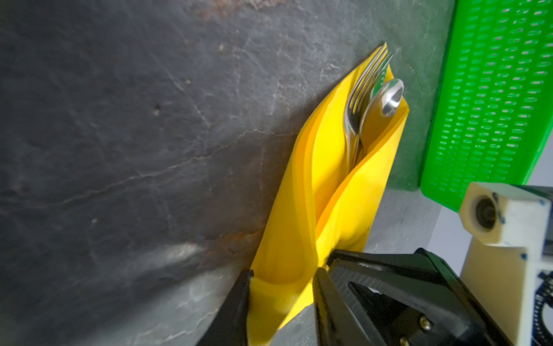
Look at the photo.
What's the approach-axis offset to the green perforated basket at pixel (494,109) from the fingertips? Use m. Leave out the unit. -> 0.152
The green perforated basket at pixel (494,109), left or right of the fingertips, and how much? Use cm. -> 23.7 right
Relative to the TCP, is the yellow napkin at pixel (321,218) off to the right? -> Yes
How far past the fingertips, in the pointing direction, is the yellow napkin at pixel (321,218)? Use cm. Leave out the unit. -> 4.1
